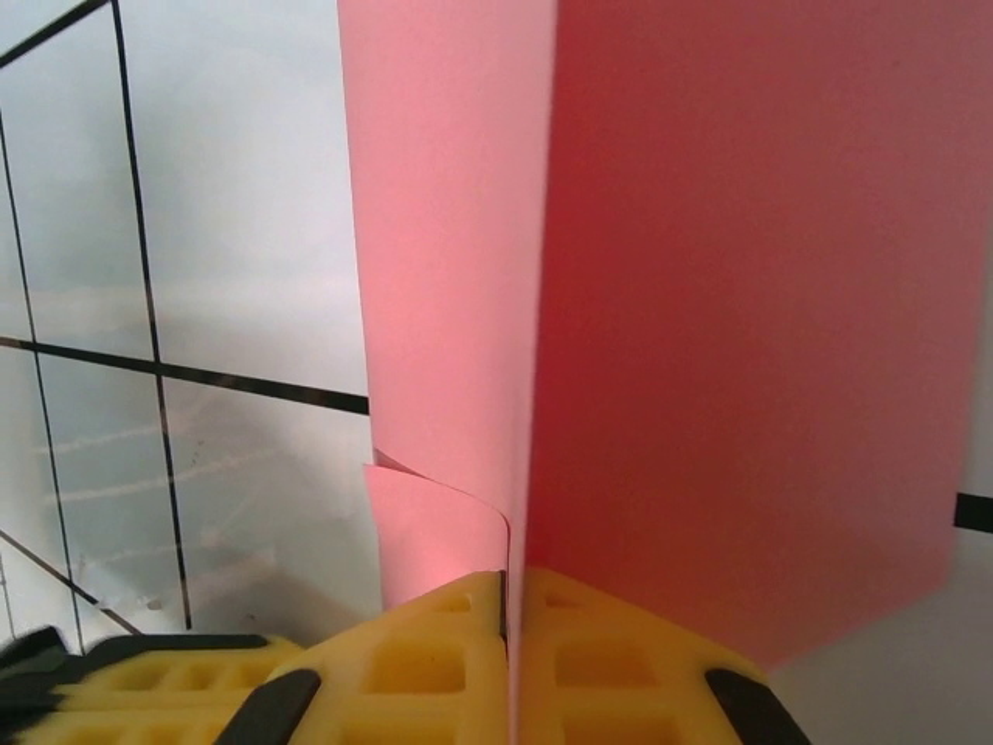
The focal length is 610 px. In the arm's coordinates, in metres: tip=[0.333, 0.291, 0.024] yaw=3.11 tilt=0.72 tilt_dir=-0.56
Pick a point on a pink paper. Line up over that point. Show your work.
Pink paper: pixel (439, 534)
Going straight down, the gripper lands at: (544, 582)
Error right in the image: about -0.024 m
Error up in the image: about 0.003 m
Image right, in the arm's axes = (cos(yaw), sin(yaw)) = (cos(3.11), sin(3.11)) = (-1.000, 0.032)
Image up, in the arm's axes = (-sin(yaw), cos(yaw)) = (-0.032, -1.000)
Move = error right * image right + error up * image up = -0.024 * (-1.000, 0.032) + 0.003 * (-0.032, -1.000) = (0.024, -0.004) m
New position = tip + move = (0.333, 0.291) + (0.024, -0.004) = (0.357, 0.287) m
Length of the move = sqrt(0.024^2 + (-0.004)^2) = 0.024 m
Already lined up (within 0.02 m)? 0.024 >= 0.02, so no
